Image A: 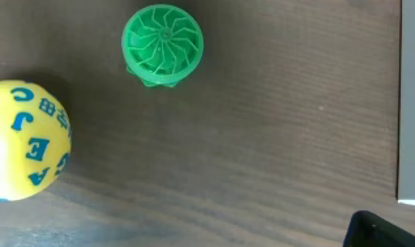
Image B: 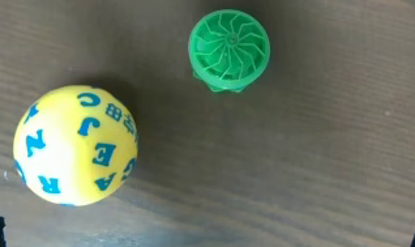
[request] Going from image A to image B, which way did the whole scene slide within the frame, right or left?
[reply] right
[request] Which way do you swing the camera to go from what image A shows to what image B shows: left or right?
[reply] left
